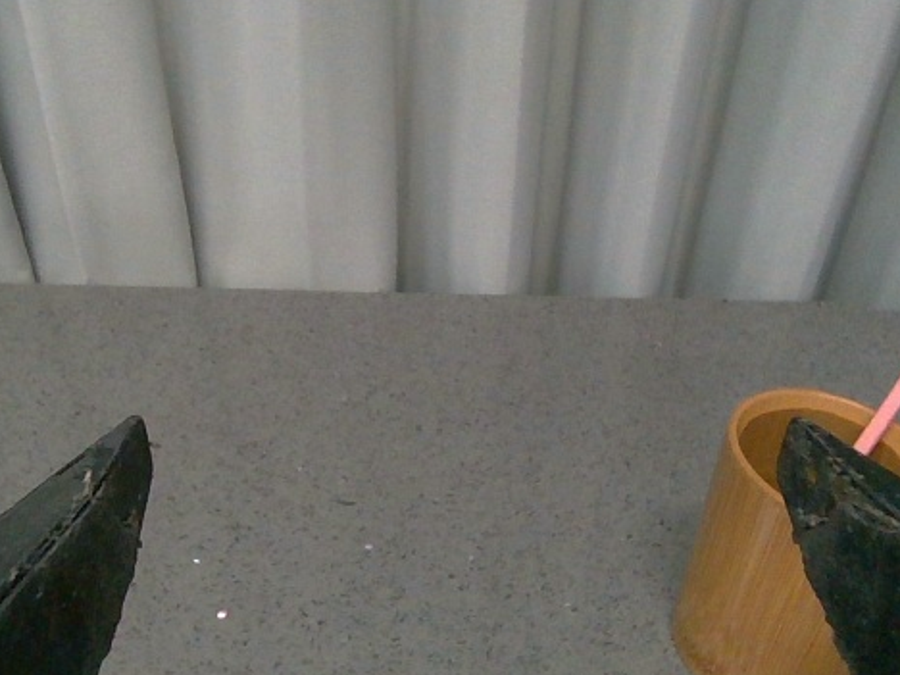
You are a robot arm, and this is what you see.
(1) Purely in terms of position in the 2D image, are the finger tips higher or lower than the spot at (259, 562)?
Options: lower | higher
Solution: higher
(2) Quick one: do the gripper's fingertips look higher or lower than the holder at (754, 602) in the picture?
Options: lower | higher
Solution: higher
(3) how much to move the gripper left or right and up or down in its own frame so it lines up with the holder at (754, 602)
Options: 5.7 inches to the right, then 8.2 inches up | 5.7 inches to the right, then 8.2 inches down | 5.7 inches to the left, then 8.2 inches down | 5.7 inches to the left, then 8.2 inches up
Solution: 5.7 inches to the right, then 8.2 inches down
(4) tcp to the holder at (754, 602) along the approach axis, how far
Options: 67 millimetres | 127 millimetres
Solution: 127 millimetres
